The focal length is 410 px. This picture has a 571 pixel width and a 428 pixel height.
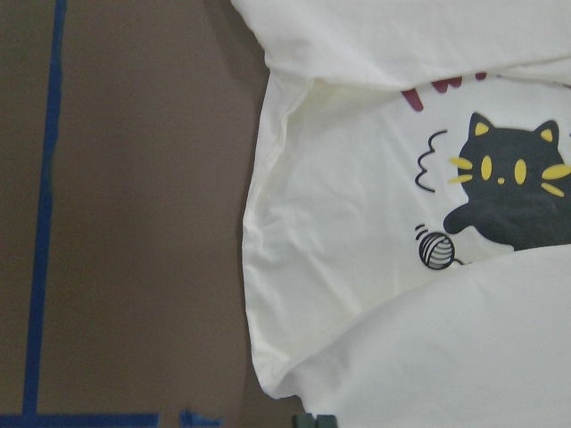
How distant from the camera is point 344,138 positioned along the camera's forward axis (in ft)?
1.109

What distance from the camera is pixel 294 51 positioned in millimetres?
338

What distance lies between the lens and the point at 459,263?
340 mm

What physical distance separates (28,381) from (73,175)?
0.155 metres

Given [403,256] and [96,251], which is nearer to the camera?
[96,251]

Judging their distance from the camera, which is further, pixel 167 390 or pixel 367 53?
pixel 367 53

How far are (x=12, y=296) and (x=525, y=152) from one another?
425 millimetres

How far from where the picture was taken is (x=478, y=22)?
358 mm

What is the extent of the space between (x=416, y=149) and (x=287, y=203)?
117 mm

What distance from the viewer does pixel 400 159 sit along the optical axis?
13.46 inches

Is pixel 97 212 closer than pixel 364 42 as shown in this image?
Yes

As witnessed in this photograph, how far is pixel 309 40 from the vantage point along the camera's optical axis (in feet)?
1.114

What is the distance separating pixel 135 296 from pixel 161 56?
18.9cm

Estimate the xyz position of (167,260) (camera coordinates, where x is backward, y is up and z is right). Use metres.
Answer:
(-0.319, -0.034, -0.091)

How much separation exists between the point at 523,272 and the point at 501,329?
0.049 meters

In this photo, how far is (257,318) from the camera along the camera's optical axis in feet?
1.059

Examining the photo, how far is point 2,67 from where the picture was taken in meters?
0.315

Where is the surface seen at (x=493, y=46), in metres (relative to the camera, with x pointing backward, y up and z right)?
(-0.357, 0.147, 0.179)

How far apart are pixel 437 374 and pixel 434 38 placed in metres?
0.270

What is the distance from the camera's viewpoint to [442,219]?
341 millimetres

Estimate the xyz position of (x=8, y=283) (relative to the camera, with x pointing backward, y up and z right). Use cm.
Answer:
(-30.5, -4.9, -20.5)
